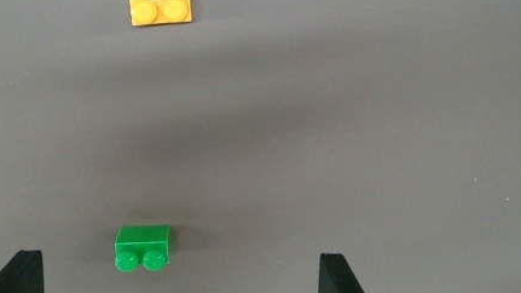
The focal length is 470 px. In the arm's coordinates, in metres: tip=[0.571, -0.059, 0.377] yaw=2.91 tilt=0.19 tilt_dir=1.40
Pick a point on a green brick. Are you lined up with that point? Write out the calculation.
Green brick: at (143, 247)
Spot straight below the gripper: (199, 50)
Gap right in the image ≈ -0.072 m
Gap up in the image ≈ -0.226 m
Image right, in the arm's axes = (cos(yaw), sin(yaw)) = (cos(2.91), sin(2.91)) = (-0.973, 0.230)
Image up, in the arm's axes = (-sin(yaw), cos(yaw)) = (-0.230, -0.973)
Move = gap right * image right + gap up * image up = -0.072 * (-0.973, 0.230) + (-0.226) * (-0.230, -0.973) = (0.122, 0.203) m
New position = tip + move = (0.571, -0.059) + (0.122, 0.203) = (0.693, 0.144) m
Distance to move = sqrt(0.122^2 + 0.203^2) = 0.237 m
Lined up (within 0.02 m)? 0.237 >= 0.02, so no
